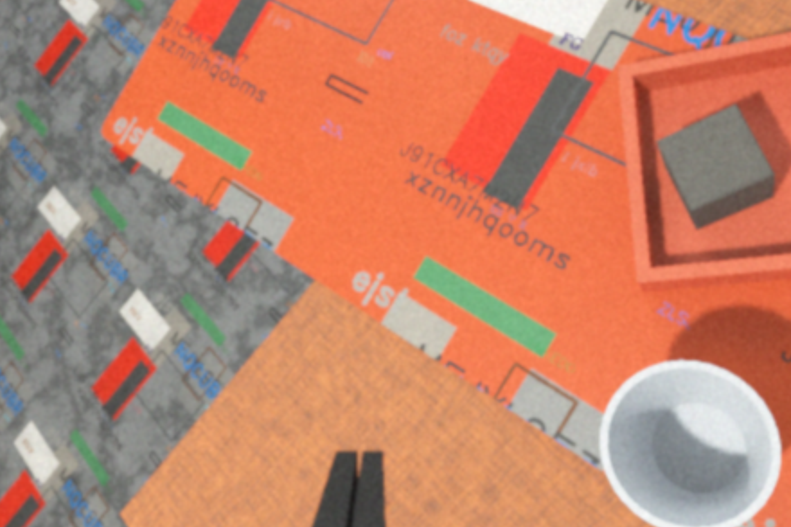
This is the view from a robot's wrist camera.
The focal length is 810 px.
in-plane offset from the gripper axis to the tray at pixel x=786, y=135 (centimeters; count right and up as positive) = [20.7, 0.3]
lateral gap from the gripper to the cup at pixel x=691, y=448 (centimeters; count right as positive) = 15.2
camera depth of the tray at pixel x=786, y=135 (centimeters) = 43.4
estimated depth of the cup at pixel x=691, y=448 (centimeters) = 41.9
